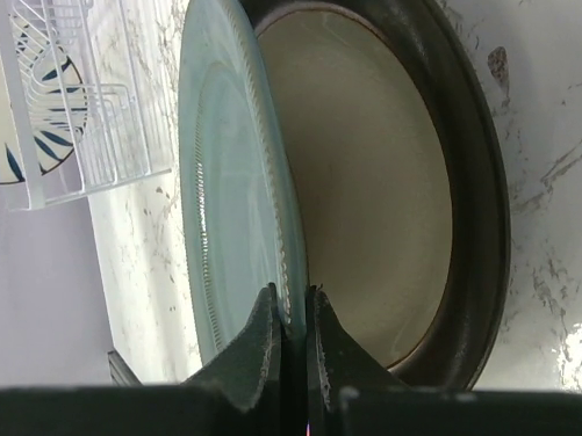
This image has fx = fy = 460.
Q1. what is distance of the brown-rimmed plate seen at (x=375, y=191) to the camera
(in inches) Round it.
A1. 8 inches.

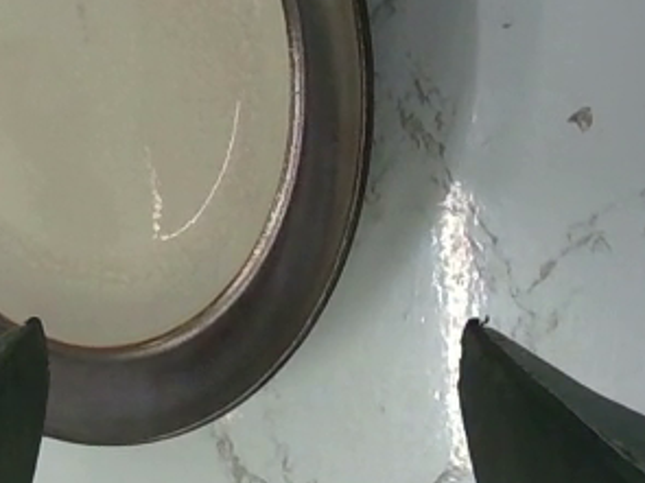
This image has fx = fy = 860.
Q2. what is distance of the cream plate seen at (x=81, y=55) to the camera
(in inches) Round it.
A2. 10 inches.

